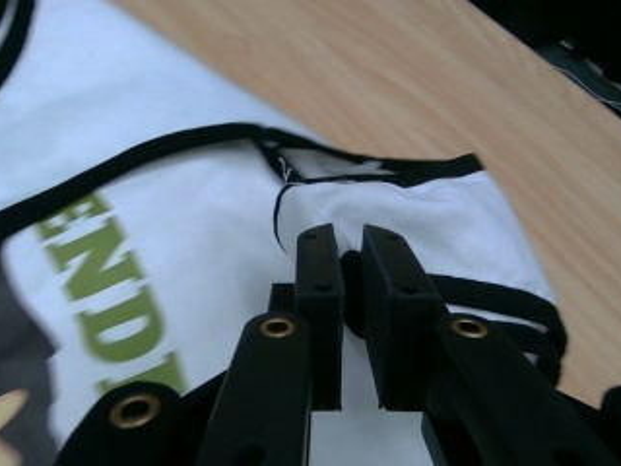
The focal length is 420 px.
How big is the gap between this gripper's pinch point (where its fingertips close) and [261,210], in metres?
0.067

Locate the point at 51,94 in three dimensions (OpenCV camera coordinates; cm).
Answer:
(-10.9, -5.8, 17.5)

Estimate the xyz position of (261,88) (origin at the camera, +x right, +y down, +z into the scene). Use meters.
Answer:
(-0.025, -0.074, 0.215)

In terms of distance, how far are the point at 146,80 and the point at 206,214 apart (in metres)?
0.071

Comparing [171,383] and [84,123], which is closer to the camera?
[171,383]

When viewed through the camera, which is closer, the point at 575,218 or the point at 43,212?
the point at 43,212

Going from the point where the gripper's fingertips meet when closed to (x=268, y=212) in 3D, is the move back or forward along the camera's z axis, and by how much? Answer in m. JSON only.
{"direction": "forward", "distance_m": 0.060}

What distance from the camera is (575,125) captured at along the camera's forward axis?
0.258 meters

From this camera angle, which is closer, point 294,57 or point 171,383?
point 171,383

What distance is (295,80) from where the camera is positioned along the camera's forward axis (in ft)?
0.734

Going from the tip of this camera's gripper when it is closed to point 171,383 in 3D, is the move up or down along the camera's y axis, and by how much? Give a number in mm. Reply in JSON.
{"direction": "down", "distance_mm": 40}

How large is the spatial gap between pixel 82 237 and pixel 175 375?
5.9 cm

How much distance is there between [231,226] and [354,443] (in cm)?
8.8

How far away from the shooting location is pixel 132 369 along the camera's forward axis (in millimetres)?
130

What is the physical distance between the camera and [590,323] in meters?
0.180

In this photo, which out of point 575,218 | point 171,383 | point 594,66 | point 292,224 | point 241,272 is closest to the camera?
point 292,224

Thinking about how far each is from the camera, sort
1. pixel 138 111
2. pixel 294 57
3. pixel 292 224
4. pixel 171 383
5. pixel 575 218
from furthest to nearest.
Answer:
pixel 294 57
pixel 575 218
pixel 138 111
pixel 171 383
pixel 292 224

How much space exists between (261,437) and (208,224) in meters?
0.124

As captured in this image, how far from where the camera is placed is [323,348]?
0.071 metres

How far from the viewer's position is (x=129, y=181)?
164mm

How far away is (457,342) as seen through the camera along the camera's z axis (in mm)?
61

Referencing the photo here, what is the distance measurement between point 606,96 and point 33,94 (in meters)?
1.995

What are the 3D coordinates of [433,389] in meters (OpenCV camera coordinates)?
(0.019, 0.025, 0.066)

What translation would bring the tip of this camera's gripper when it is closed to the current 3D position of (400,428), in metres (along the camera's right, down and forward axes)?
(0.020, 0.054, 0.019)

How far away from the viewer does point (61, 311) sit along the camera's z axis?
134mm

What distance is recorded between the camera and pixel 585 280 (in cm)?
19.2

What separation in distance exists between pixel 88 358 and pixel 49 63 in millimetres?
132
